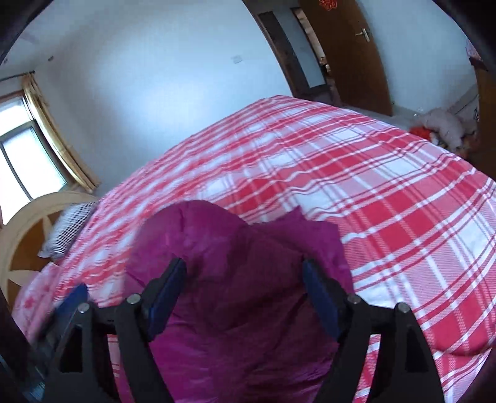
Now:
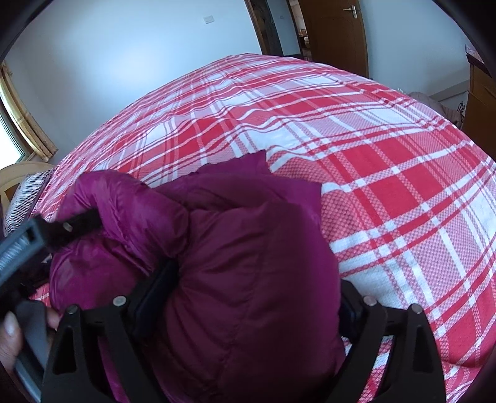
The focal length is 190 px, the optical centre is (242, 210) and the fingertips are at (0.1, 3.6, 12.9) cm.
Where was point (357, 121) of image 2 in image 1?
[374, 178]
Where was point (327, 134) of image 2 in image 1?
[351, 194]
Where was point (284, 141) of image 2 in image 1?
[321, 203]
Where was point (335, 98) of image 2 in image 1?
[359, 155]
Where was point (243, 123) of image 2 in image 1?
[291, 187]
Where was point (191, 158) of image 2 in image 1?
[253, 214]
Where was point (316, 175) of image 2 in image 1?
[342, 227]
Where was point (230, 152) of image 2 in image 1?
[283, 209]
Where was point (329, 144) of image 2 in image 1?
[352, 203]
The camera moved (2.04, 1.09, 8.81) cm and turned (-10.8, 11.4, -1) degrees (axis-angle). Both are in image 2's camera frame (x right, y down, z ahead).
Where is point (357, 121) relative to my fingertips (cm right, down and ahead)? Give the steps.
Match in image 1: (374, 178)
Lens distortion: too large to triangulate
Depth by eye: about 17.7 cm
Right of the camera: about 13.7 cm
Down from the camera: about -10.6 cm
Offset = (right, down, depth) - fingertips = (13.7, -10.6, 17.7) - (0.1, 3.6, 12.9) = (13.6, -14.2, 4.8) cm
Is that point where the fingertips would close? no
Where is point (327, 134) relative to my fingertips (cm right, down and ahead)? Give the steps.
Match in image 1: (351, 194)
Lens distortion: too large to triangulate
Depth by eye: about 17.4 cm
Right of the camera: about 8.9 cm
Down from the camera: about -8.0 cm
Offset = (right, down, depth) - fingertips = (8.9, -8.0, 17.4) - (0.1, 3.6, 12.9) = (8.8, -11.6, 4.5) cm
Is that point where the fingertips would close? no
